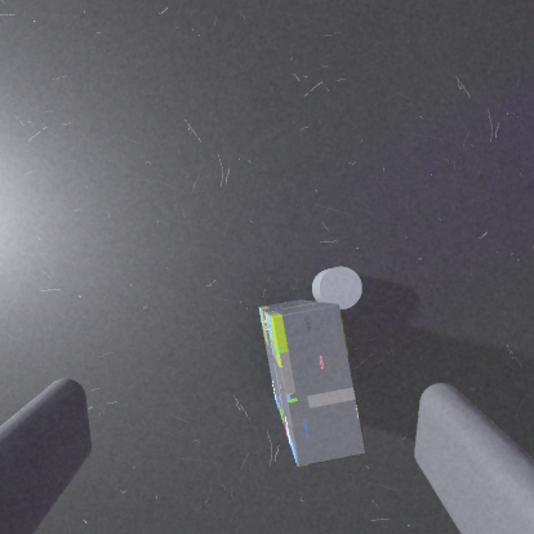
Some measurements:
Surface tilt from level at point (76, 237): 0°
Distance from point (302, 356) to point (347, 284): 9.3 centimeters
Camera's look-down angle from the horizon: 84°
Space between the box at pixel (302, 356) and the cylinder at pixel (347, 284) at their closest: 1.0 centimeters
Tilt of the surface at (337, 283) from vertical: 90°
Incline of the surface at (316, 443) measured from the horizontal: 0°
